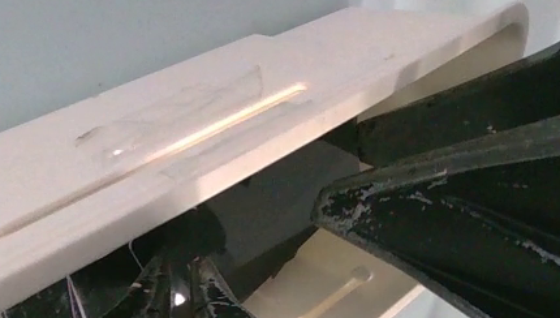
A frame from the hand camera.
Say the depth of pixel [344, 216]. (Unit: cm) Digits only.
16.1
Say the depth of pixel [57, 155]. (Unit: cm) Digits only.
12.2
Say the depth of pixel [500, 246]. (Unit: cm) Digits only.
14.9
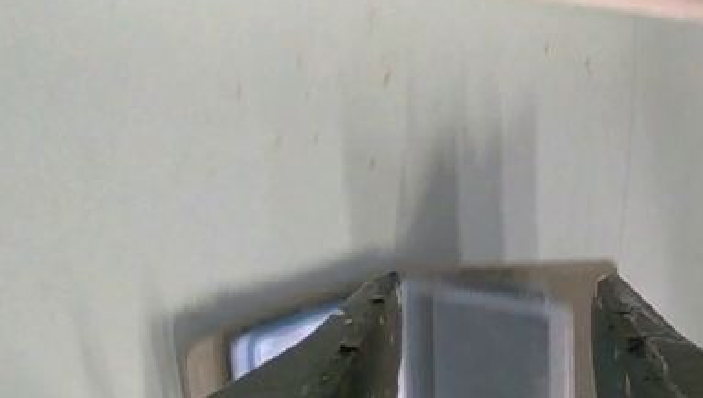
Say the depth of pixel [63, 360]. (Unit: cm) Digits only.
23.3
Say the depth of pixel [323, 239]. (Unit: cm) Digits only.
26.8
Say the depth of pixel [479, 211]. (Unit: cm) Digits only.
30.2
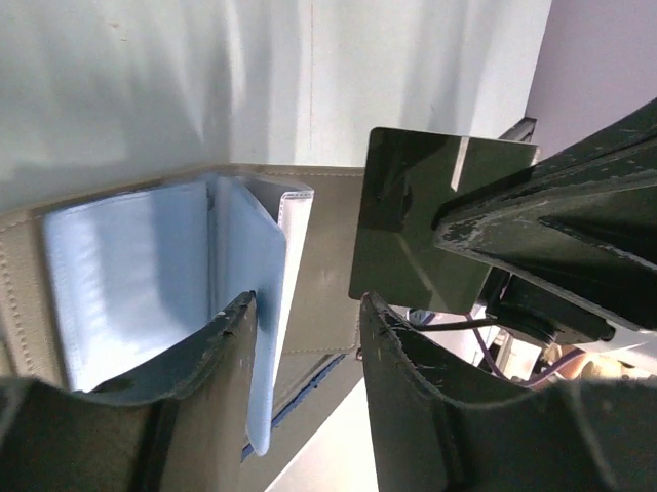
Say the depth of pixel [334, 150]. (Unit: cm) Digits only.
24.8
Say the depth of pixel [253, 21]. (Unit: cm) Digits only.
17.1
Say the depth of pixel [21, 254]. (Unit: cm) Digits only.
12.9
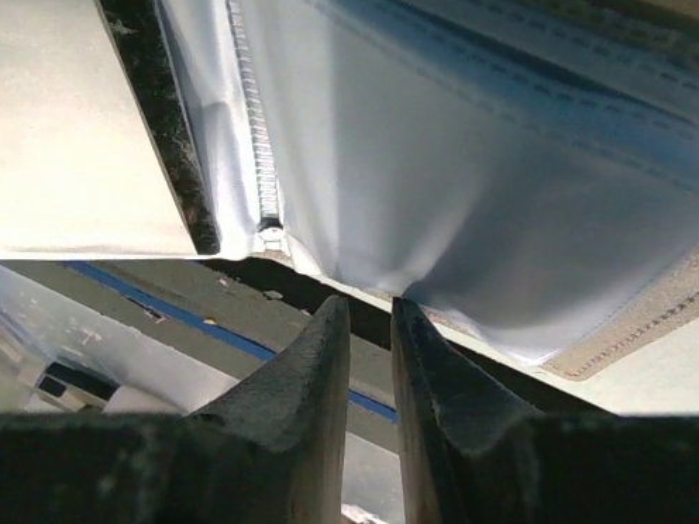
Say the depth of pixel [41, 204]. (Unit: cm) Digits only.
13.5
Say the depth of pixel [95, 157]. (Unit: cm) Digits only.
12.1
Say the depth of pixel [126, 351]. (Unit: cm) Digits only.
37.1
